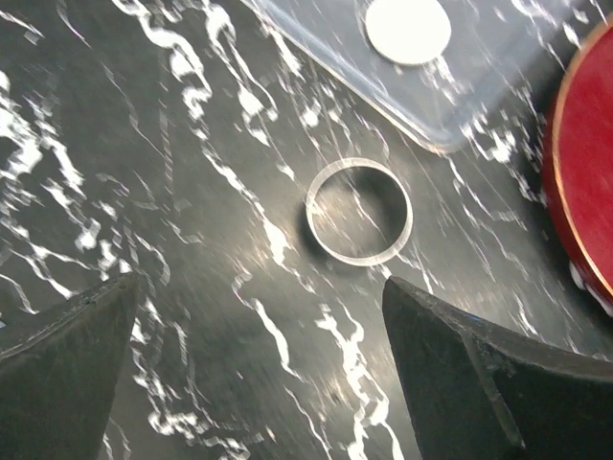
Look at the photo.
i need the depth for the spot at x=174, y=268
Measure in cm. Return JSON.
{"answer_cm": 29.1}
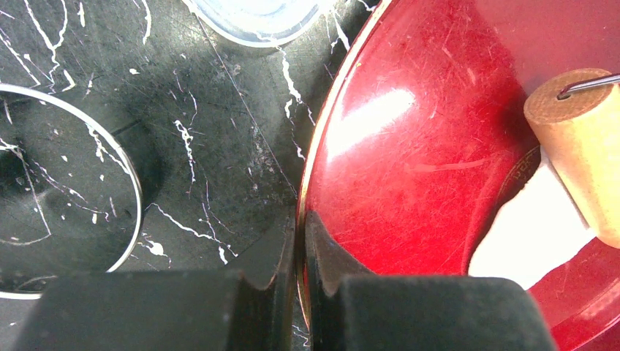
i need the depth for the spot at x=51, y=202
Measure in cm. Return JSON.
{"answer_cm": 12.8}
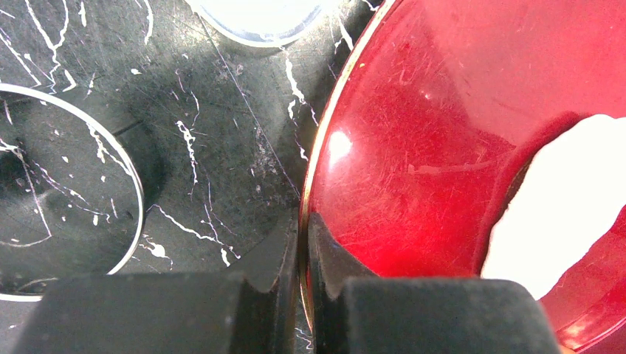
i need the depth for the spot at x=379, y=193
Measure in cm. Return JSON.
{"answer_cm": 15.3}
